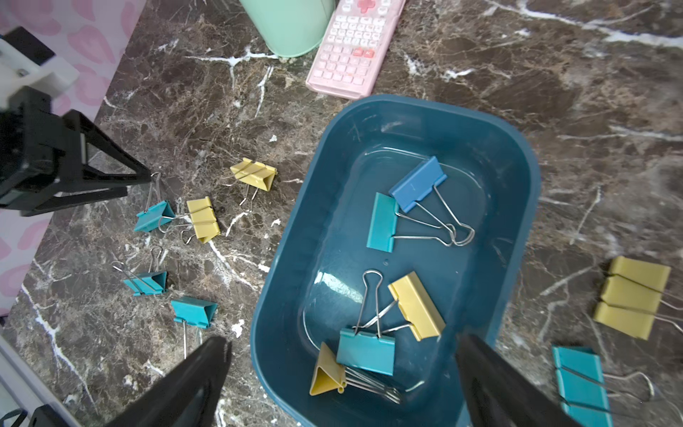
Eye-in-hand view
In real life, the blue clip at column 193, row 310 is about 0.051 metres long.
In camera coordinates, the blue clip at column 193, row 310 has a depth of 0.278 metres.
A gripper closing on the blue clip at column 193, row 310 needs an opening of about 0.030 metres.
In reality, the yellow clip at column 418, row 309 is 0.028 metres wide.
